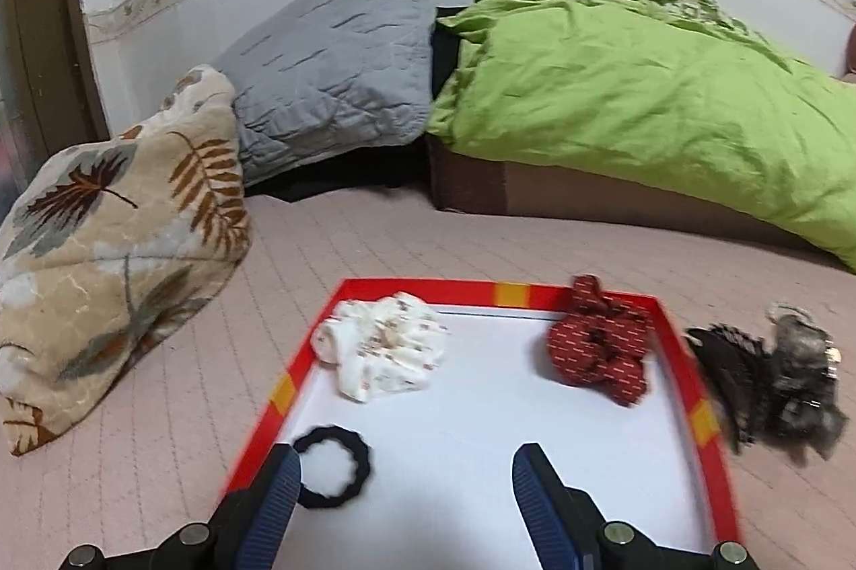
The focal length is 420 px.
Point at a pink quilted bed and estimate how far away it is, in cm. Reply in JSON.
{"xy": [157, 454], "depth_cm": 25.0}
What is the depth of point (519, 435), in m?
0.236
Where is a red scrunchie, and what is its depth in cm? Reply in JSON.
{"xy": [604, 349], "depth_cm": 25.6}
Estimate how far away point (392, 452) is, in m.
0.236
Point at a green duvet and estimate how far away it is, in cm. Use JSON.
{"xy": [668, 97], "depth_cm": 32.6}
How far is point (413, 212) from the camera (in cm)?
52.1
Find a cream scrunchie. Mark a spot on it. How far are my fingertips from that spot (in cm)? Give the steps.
Where the fingertips would meet: at (407, 453), depth ≈ 13.1 cm
Cream scrunchie: at (385, 353), depth ≈ 26.6 cm
Forward = object depth - fingertip depth = 26.6 - 13.1 = 13.5 cm
Right of the fingertips ≈ -1.4 cm
Down from the fingertips ≈ -3.0 cm
Straight-line distance = sqrt(forward^2 + right^2 + down^2) = sqrt(13.5^2 + (-1.4)^2 + (-3.0)^2) = 13.9 cm
